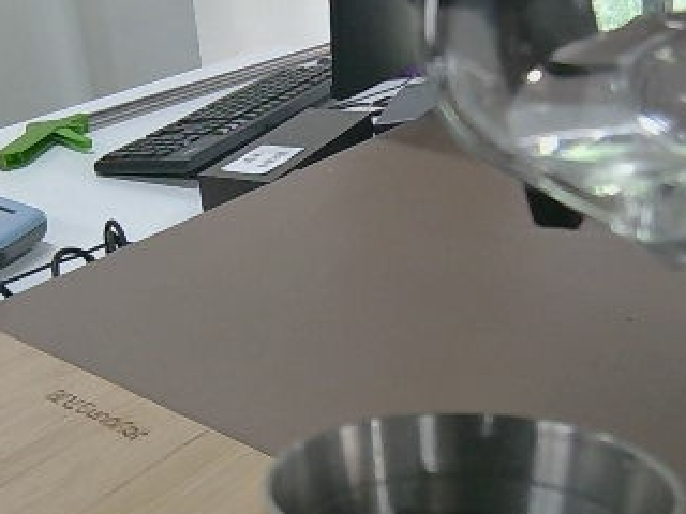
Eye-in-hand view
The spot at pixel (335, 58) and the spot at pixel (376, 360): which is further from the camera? the spot at pixel (335, 58)
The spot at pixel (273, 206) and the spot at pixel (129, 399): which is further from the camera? the spot at pixel (273, 206)
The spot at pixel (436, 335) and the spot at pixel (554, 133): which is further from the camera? the spot at pixel (436, 335)
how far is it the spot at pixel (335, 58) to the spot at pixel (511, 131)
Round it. 78 cm
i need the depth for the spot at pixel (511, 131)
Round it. 14 cm
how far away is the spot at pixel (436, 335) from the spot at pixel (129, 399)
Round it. 17 cm
